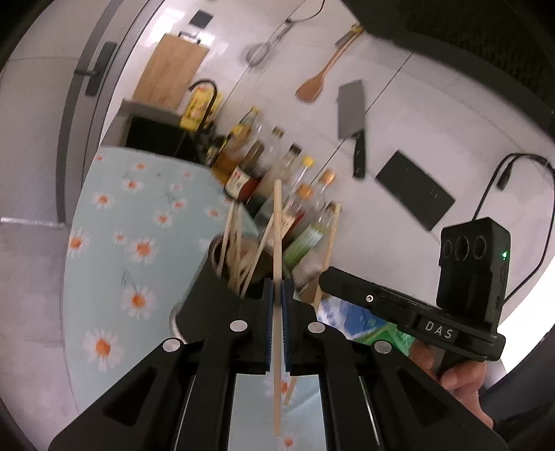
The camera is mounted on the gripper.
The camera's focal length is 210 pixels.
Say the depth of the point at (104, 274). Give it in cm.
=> approximately 24.4 cm
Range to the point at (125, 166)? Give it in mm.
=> approximately 445 mm
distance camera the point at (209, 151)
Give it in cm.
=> approximately 78.4 cm
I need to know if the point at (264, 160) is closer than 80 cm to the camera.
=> yep
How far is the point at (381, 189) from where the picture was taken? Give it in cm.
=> approximately 42.9 cm
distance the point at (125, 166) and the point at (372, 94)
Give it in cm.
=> approximately 67.9 cm
